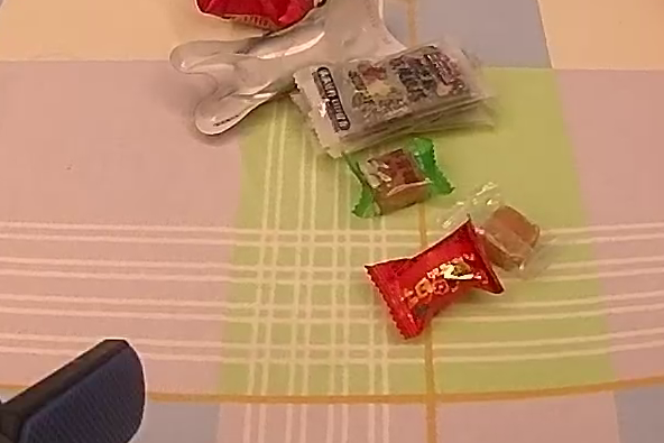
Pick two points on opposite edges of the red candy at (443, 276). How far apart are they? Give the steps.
Real span ≈ 4.3 cm
Edges: (386, 304), (485, 256)
Span in pixels = √((485 - 386)² + (304 - 256)²) = 110 px
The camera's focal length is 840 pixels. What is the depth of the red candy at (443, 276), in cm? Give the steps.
Distance from the camera = focal length × real span / span in pixels = 840 × 4.3 / 110 = 32.8 cm
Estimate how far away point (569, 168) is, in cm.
37.6
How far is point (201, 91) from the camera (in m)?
0.38
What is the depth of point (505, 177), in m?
0.37
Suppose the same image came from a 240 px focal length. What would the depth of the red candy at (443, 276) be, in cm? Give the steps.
Distance from the camera = focal length × real span / span in pixels = 240 × 4.3 / 110 = 9.4 cm
